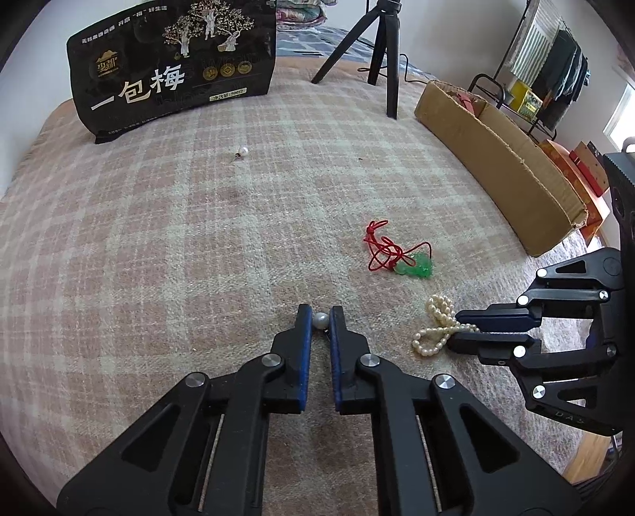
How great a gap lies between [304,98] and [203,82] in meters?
0.125

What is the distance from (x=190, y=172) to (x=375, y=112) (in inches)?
9.15

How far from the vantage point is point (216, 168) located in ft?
0.558

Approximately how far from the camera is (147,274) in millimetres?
117

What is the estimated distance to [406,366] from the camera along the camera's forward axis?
117mm

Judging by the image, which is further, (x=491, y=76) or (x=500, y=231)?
(x=491, y=76)

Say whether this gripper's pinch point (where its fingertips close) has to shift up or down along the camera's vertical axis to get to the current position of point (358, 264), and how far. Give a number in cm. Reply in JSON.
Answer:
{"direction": "up", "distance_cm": 2.6}

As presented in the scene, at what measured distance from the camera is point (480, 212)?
200mm

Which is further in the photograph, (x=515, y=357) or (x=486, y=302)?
(x=486, y=302)

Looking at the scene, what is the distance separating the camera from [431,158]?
23.3cm

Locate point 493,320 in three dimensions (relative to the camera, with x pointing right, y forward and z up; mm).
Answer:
(108, 117, -43)

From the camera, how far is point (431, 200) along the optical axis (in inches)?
7.60

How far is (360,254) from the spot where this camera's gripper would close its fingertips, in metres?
0.046

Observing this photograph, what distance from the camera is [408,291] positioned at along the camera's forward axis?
142 mm

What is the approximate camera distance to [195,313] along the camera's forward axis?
114 millimetres

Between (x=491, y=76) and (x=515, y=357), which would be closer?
(x=515, y=357)

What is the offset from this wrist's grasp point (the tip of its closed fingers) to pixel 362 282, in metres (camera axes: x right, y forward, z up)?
(0.026, 0.010, 0.016)

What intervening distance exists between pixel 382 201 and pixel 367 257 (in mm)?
53

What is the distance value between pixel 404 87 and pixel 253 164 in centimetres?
37.7

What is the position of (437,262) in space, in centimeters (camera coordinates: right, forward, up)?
(8.4, 15.8, -0.8)

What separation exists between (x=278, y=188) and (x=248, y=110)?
0.128 m

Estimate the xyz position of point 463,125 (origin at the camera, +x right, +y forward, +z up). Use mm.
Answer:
(166, 216, 142)

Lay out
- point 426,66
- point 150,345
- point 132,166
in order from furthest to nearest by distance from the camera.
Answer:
point 426,66, point 132,166, point 150,345

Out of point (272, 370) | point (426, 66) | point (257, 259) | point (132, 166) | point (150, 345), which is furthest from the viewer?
point (426, 66)

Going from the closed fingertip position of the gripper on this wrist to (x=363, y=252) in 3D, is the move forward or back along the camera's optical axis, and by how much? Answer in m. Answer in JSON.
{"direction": "forward", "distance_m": 0.021}

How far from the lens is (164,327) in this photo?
0.106m

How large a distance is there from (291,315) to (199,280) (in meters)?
0.054
